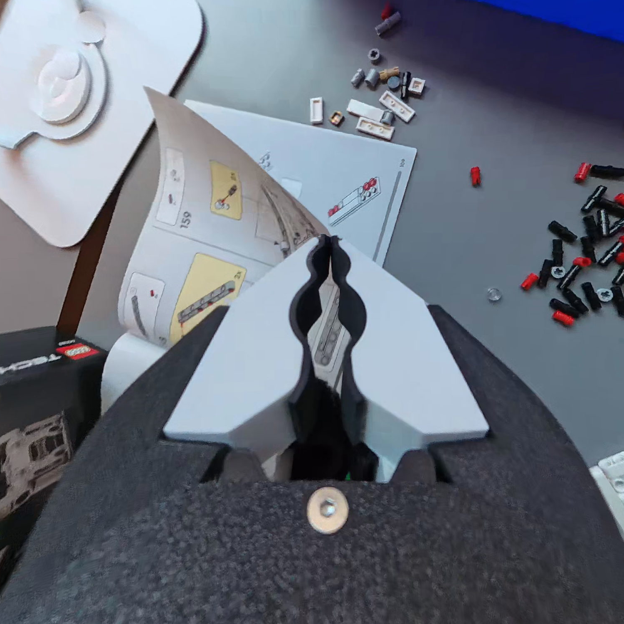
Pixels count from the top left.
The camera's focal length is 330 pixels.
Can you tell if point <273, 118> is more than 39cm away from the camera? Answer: No.
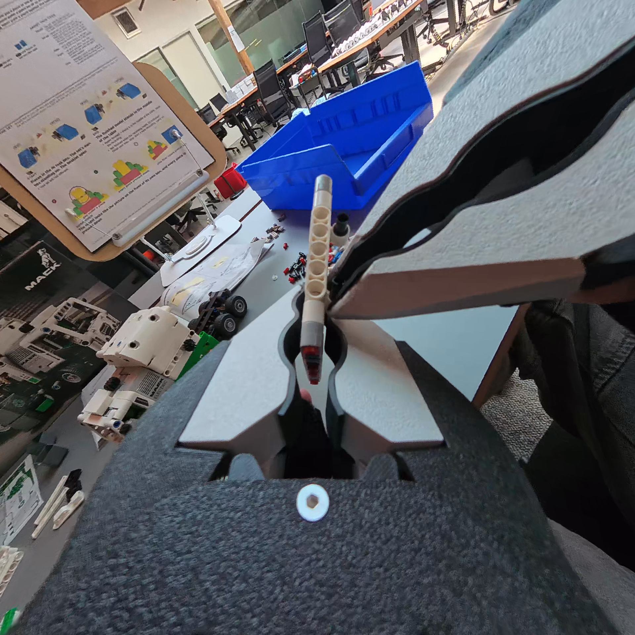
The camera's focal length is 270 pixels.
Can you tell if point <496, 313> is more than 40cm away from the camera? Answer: No.
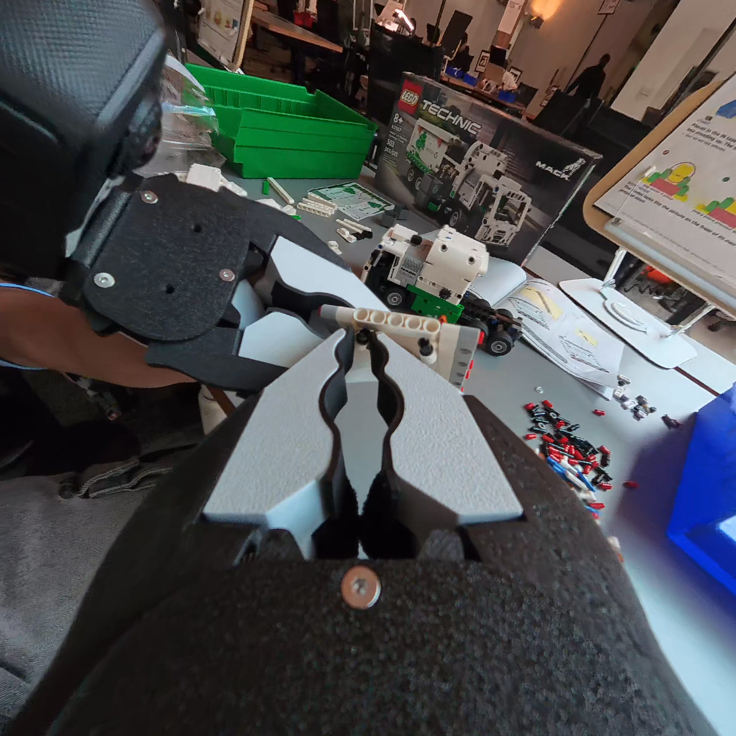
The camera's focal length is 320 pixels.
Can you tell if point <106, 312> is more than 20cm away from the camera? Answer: No.
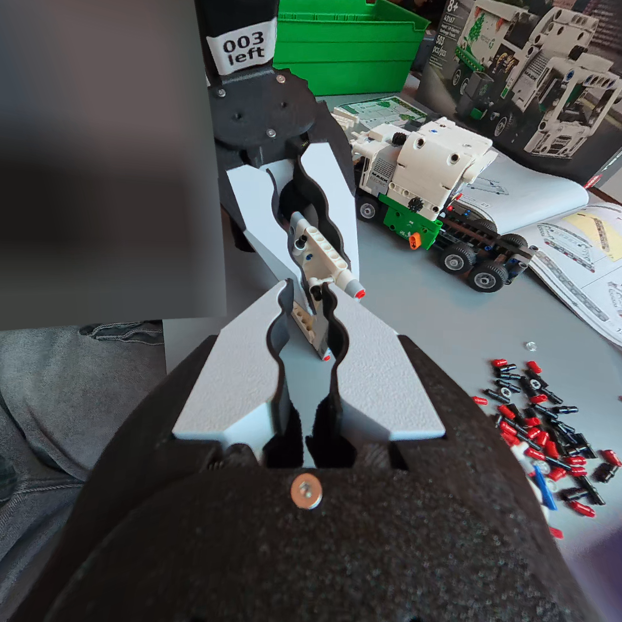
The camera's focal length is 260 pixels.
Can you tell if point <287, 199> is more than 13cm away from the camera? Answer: Yes.
